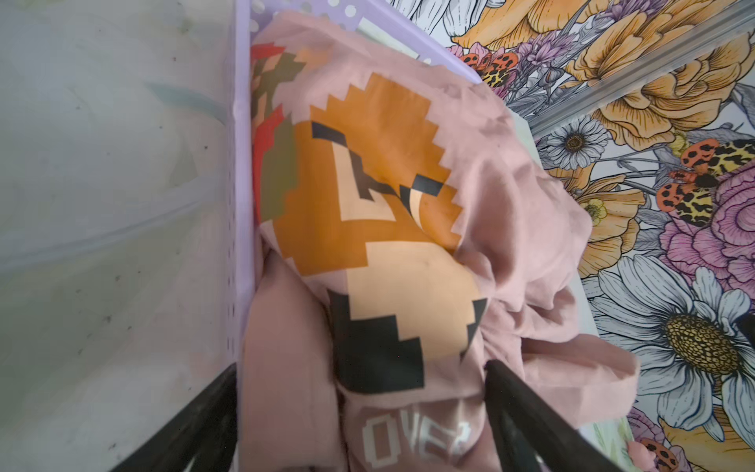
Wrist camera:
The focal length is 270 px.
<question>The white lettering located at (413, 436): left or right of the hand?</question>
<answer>right</answer>
